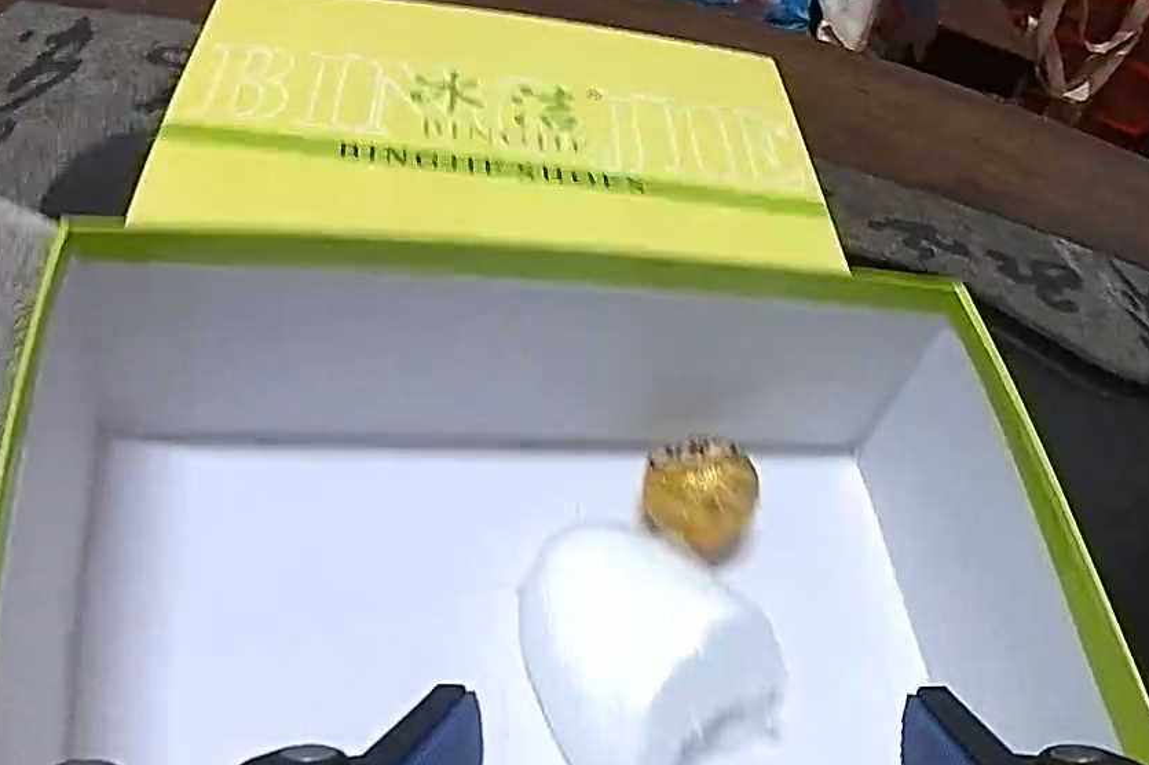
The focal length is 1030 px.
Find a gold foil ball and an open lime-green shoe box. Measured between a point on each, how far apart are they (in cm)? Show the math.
Gold foil ball: at (699, 500), depth ≈ 33.5 cm
Open lime-green shoe box: at (14, 480), depth ≈ 19.9 cm
Gap in the image plane ≈ 15.8 cm
Depth gap = 33.5 - 19.9 = 13.6 cm
Distance = √(gap in the image plane² + depth gap²) = √(15.8² + 13.6²) = 20.8 cm
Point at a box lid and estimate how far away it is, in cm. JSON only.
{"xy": [480, 130], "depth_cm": 40.9}
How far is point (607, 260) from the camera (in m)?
0.294
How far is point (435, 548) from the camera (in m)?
0.324
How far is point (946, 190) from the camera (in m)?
0.555
